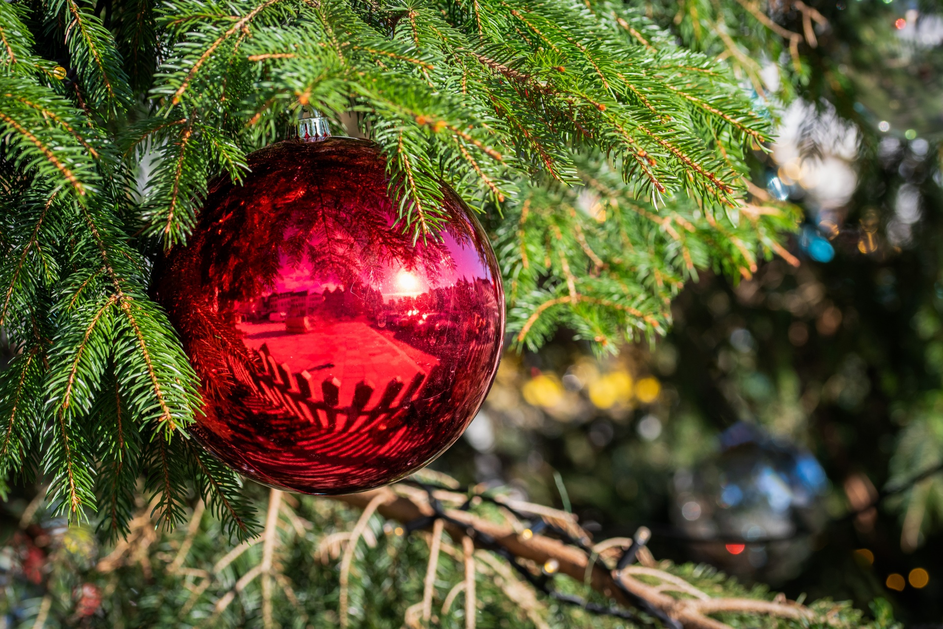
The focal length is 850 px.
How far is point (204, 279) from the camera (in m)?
0.36
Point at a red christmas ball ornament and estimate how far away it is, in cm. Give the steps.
Position in the image: (330, 320)
Edges: (251, 156), (403, 475)
Span in pixels = sqrt((403 - 251)^2 + (475 - 156)^2) = 353 px
Actual span: about 15.0 cm
Distance = focal length * actual span / span in pixels = 850 * 15.0 / 353 = 36.1 cm
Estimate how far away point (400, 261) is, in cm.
35.7
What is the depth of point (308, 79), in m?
0.33
